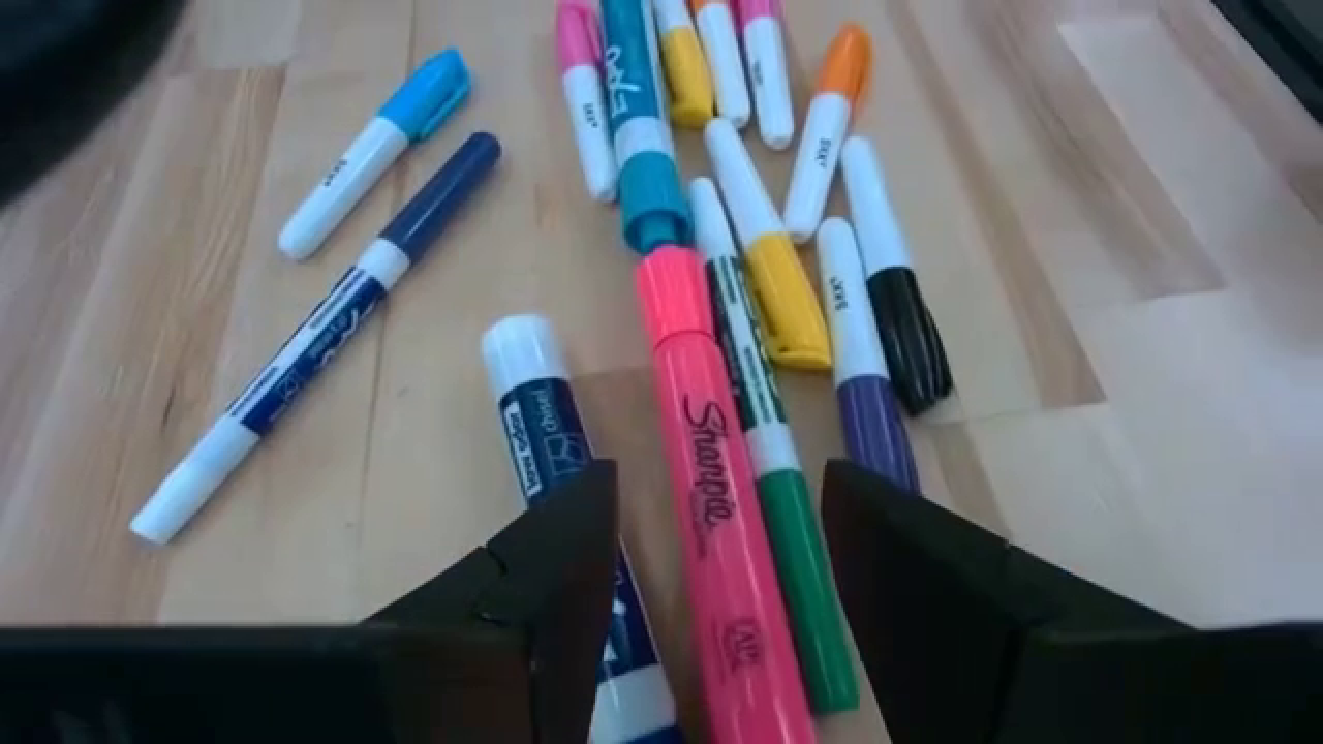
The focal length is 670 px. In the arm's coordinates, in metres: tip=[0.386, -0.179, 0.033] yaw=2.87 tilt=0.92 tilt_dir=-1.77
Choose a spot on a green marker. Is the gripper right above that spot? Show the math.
Green marker: at (796, 559)
Spot straight below the gripper: (730, 543)
Gap right in the image ≈ 0.013 m
Gap up in the image ≈ -0.002 m
Image right, in the arm's axes = (cos(yaw), sin(yaw)) = (cos(2.87), sin(2.87)) = (-0.963, 0.268)
Image up, in the arm's axes = (-sin(yaw), cos(yaw)) = (-0.268, -0.963)
Move = gap right × image right + gap up × image up = 0.013 × (-0.963, 0.268) + (-0.002) × (-0.268, -0.963) = (-0.012, 0.005) m
Goal = tip + move = (0.386, -0.179) + (-0.012, 0.005) = (0.374, -0.174) m
Length of the move = √((-0.012)² + 0.005²) = 0.013 m
Lined up (within 0.02 m)? 0.013 < 0.02, so yes
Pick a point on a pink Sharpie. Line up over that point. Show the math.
Pink Sharpie: at (714, 443)
Spot straight below the gripper: (730, 543)
Gap right in the image ≈ -0.003 m
Gap up in the image ≈ 0.021 m
Image right, in the arm's axes = (cos(yaw), sin(yaw)) = (cos(2.87), sin(2.87)) = (-0.963, 0.268)
Image up, in the arm's axes = (-sin(yaw), cos(yaw)) = (-0.268, -0.963)
Move = gap right × image right + gap up × image up = -0.003 × (-0.963, 0.268) + 0.021 × (-0.268, -0.963) = (-0.003, -0.021) m
Goal = tip + move = (0.386, -0.179) + (-0.003, -0.021) = (0.383, -0.200) m
Length of the move = √((-0.003)² + (-0.021)²) = 0.021 m
Lined up to begin with (within 0.02 m)? 0.021 ≥ 0.02, so no
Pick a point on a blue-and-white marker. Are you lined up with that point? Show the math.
Blue-and-white marker: at (542, 422)
Spot straight below the gripper: (730, 543)
Gap right in the image ≈ -0.039 m
Gap up in the image ≈ 0.025 m
Image right, in the arm's axes = (cos(yaw), sin(yaw)) = (cos(2.87), sin(2.87)) = (-0.963, 0.268)
Image up, in the arm's axes = (-sin(yaw), cos(yaw)) = (-0.268, -0.963)
Move = gap right × image right + gap up × image up = -0.039 × (-0.963, 0.268) + 0.025 × (-0.268, -0.963) = (0.031, -0.035) m
Goal = tip + move = (0.386, -0.179) + (0.031, -0.035) = (0.417, -0.214) m
Length of the move = √(0.031² + (-0.035)²) = 0.047 m
Lined up (within 0.02 m)? 0.047 ≥ 0.02, so no
